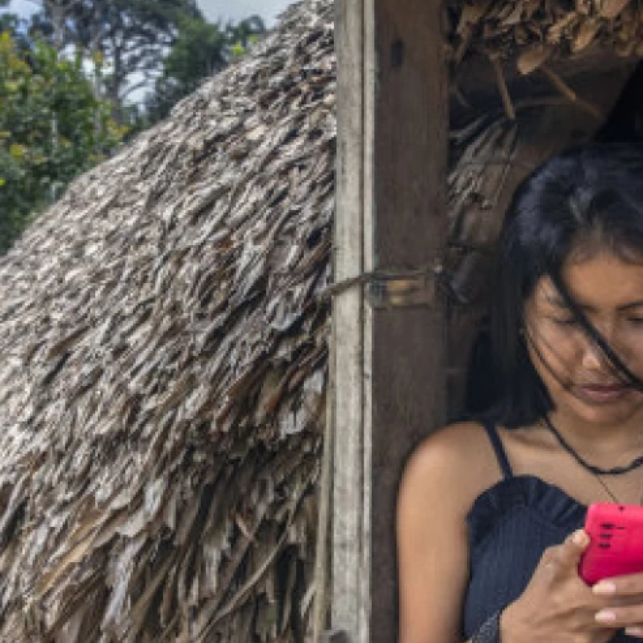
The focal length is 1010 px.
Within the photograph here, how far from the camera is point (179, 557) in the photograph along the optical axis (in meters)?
2.36

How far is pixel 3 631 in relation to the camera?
284cm

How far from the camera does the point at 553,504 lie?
1.57 m

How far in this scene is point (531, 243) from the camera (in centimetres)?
162

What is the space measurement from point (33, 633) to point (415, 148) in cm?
177

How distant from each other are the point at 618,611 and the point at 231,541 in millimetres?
1136

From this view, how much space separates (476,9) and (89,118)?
10.1 m

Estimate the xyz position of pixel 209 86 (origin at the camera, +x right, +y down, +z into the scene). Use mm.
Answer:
(-441, -921, 3991)

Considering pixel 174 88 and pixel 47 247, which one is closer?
pixel 47 247

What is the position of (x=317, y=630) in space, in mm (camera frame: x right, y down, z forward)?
(-7, 519, 1685)

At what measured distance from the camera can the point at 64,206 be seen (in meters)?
5.54

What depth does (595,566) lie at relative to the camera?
130 cm

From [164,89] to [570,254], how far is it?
69.9 feet

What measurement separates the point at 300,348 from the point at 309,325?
0.06 m

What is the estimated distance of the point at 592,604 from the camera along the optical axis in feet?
4.33

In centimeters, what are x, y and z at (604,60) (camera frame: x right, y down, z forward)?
(49, -46, 180)

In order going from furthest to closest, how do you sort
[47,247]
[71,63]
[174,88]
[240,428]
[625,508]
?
[174,88] > [71,63] > [47,247] > [240,428] > [625,508]

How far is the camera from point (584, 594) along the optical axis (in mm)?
1317

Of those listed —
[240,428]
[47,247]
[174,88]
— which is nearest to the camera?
[240,428]

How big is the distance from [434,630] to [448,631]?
0.02m

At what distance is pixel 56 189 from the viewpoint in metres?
11.0

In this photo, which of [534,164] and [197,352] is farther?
[197,352]

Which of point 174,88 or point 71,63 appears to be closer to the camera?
point 71,63
